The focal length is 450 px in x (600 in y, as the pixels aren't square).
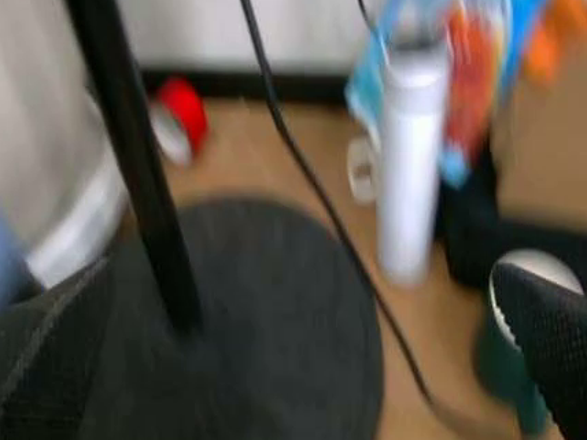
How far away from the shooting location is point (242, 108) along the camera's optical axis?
0.785 meters

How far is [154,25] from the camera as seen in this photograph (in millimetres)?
799

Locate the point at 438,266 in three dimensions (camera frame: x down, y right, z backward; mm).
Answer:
(43, 173, -549)

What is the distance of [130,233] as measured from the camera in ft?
2.065

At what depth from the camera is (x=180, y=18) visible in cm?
77.7

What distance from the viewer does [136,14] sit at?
31.46 inches

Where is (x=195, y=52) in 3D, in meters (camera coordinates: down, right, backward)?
(-0.222, -0.175, -0.802)

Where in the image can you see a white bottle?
(412,154)

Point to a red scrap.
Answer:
(181,114)

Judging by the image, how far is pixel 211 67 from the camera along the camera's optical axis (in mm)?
794

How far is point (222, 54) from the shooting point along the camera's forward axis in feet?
2.584

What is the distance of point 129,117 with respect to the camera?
1.033 feet
